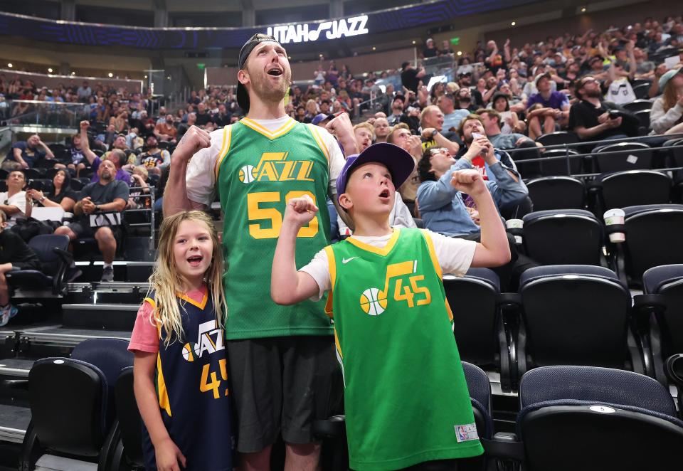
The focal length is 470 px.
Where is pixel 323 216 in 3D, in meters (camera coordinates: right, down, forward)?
(-0.07, -0.07, 1.71)

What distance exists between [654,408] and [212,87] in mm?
18535

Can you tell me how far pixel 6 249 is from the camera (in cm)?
471

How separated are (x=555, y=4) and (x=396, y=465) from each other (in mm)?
20030

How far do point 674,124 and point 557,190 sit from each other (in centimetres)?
198

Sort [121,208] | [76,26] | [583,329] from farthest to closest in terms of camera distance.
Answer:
[76,26]
[121,208]
[583,329]

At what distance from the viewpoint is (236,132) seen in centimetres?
170

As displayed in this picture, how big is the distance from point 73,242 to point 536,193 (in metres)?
4.93

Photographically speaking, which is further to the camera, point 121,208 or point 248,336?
point 121,208

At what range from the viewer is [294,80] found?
2092cm

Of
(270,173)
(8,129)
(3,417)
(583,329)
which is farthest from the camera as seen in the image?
(8,129)

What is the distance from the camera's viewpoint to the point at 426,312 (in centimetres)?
142

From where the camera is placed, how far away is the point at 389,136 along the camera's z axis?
3902 mm

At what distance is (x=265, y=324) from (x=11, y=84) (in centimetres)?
1918

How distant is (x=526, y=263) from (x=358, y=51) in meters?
19.7

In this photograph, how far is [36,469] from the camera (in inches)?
98.7

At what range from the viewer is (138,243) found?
5.64 m

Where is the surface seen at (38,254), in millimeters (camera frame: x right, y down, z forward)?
(-3163, 197, 4922)

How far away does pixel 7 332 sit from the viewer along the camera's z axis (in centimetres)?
417

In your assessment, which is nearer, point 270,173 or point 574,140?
point 270,173

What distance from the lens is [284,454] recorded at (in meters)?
1.70

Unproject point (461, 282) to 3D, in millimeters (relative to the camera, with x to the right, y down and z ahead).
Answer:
(635, 251, 2494)

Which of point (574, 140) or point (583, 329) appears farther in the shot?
point (574, 140)
